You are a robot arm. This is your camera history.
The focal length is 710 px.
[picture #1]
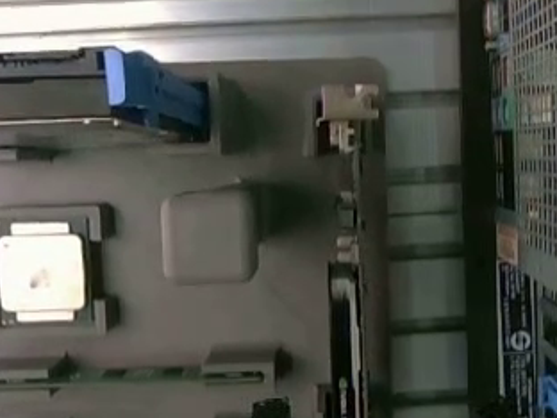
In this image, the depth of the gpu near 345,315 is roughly 291 millimetres.
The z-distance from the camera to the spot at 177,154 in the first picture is 347 millimetres.
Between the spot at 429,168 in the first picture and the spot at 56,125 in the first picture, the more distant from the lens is the spot at 429,168 in the first picture.
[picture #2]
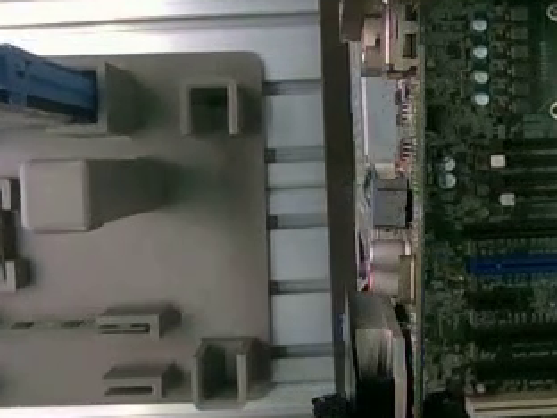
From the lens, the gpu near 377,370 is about 144 millimetres away.
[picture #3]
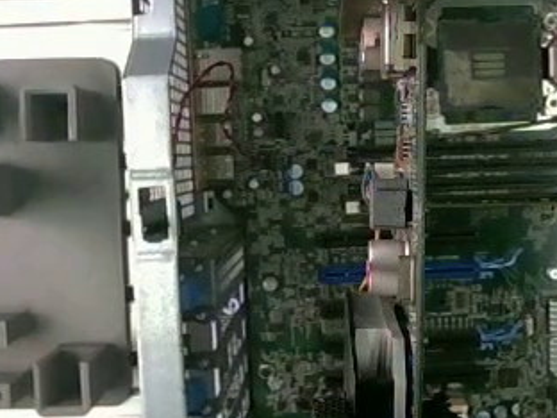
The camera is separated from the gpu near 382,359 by 141 millimetres.
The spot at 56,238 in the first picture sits 360 millimetres from the camera.
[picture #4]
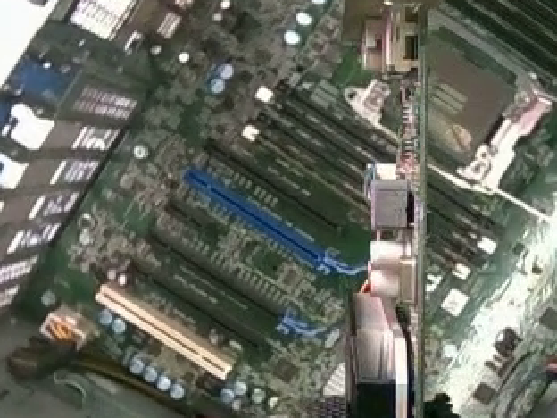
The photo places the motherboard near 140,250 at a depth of 413 millimetres.
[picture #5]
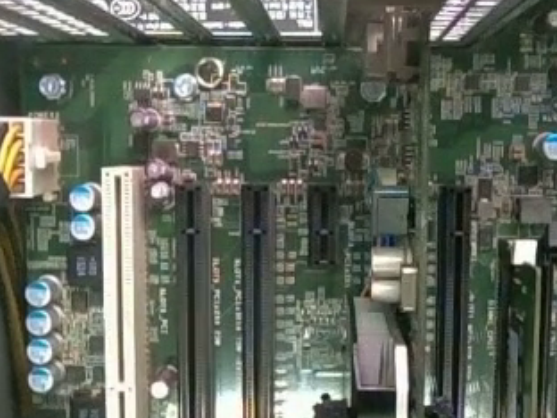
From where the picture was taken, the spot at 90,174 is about 228 millimetres away.
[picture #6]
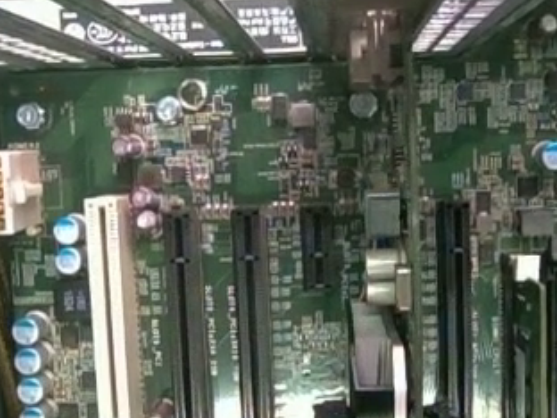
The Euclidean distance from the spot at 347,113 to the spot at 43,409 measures 128 millimetres.
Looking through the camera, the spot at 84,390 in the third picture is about 399 millimetres away.
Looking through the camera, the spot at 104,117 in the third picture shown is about 424 millimetres away.
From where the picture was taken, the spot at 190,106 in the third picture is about 368 millimetres away.
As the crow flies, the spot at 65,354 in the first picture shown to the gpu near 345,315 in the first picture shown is 165 millimetres.
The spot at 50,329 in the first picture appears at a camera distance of 367 millimetres.
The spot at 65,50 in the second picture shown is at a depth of 431 millimetres.
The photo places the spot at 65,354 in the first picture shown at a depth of 376 millimetres.
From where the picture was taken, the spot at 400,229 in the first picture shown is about 369 millimetres away.
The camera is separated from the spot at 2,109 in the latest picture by 220 millimetres.
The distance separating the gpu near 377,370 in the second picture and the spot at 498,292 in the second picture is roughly 278 millimetres.
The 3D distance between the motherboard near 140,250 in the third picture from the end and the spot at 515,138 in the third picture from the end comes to 222 millimetres.
